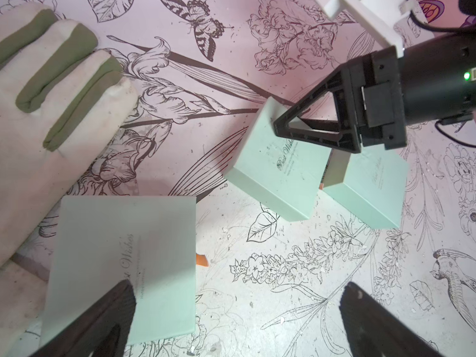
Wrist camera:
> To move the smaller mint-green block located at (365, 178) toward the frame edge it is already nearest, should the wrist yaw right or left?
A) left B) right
A
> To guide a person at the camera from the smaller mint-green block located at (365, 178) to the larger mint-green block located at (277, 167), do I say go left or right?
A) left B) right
A
